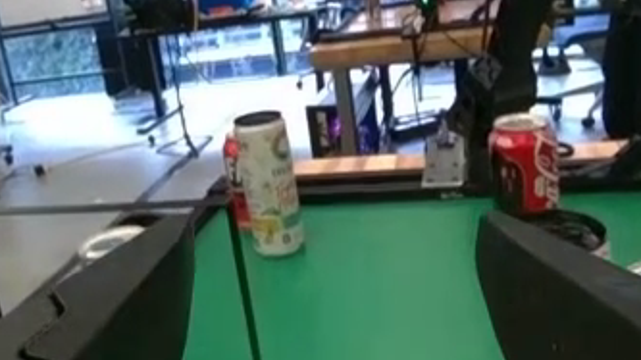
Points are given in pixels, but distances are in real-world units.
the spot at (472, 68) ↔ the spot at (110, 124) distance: 3.55 meters
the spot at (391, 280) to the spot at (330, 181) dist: 0.26 meters
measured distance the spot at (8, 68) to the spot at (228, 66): 1.52 meters
